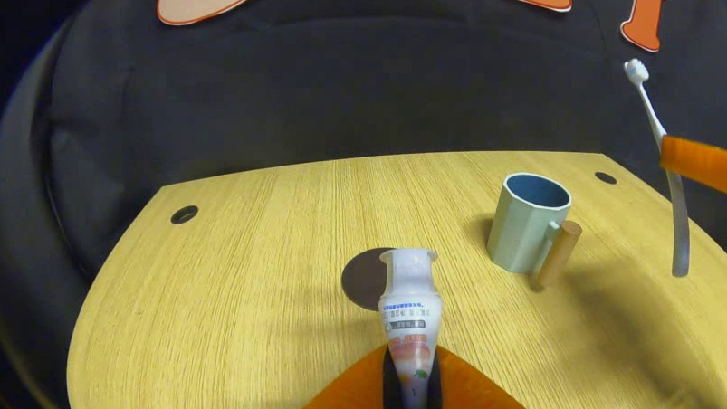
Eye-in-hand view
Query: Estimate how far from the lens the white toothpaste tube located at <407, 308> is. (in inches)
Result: 4.9 in.
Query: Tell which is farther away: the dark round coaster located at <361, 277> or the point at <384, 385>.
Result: The dark round coaster located at <361, 277>.
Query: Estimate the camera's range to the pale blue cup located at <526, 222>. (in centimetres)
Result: 24.1 cm.
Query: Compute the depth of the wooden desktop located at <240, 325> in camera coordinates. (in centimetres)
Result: 25.5 cm.
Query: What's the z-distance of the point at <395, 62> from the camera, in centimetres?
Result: 43.0 cm.
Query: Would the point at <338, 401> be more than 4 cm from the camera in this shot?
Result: Yes.
